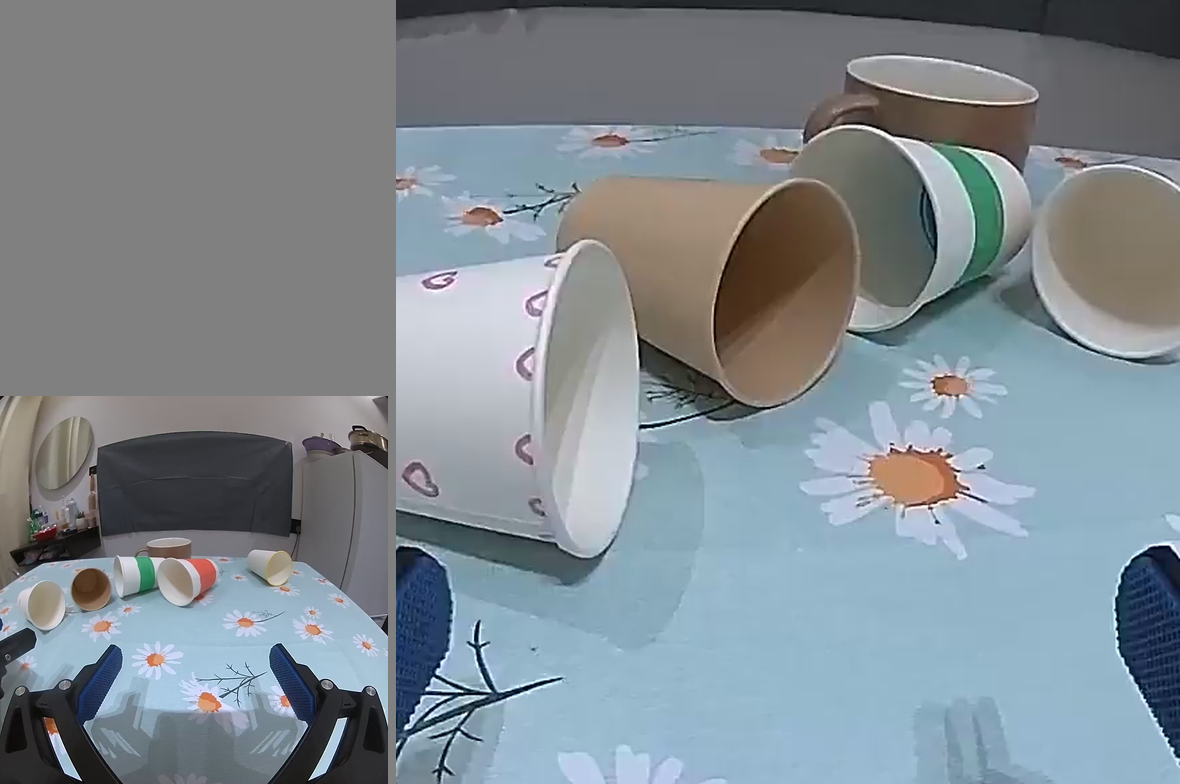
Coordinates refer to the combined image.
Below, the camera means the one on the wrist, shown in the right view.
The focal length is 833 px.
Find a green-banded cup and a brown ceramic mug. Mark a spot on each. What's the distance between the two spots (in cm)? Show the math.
Green-banded cup: pixel (918, 228), depth ≈ 28.0 cm
Brown ceramic mug: pixel (937, 107), depth ≈ 36.0 cm
Offset across the image ≈ 6.9 cm
Depth offset = 36.0 - 28.0 = 8.0 cm
Straight-line distance = √(offset across the image² + depth offset²) = √(6.9² + 8.0²) = 10.6 cm
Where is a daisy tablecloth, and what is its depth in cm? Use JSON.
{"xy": [783, 524], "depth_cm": 21.3}
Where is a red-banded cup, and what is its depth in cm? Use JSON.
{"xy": [1127, 261], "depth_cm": 30.5}
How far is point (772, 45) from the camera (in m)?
1.002
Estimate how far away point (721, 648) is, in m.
0.176
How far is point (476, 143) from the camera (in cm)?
47.8
